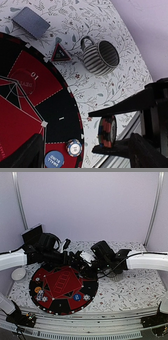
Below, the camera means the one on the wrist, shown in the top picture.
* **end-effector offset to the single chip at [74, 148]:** 2.7 centimetres left, 18.9 centimetres down, 11.0 centimetres forward.
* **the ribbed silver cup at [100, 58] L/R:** Right.
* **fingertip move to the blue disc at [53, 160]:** 7.4 centimetres left, 19.3 centimetres down, 7.6 centimetres forward.
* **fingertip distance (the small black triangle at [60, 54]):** 27.7 centimetres.
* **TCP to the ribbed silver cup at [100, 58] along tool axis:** 25.1 centimetres.
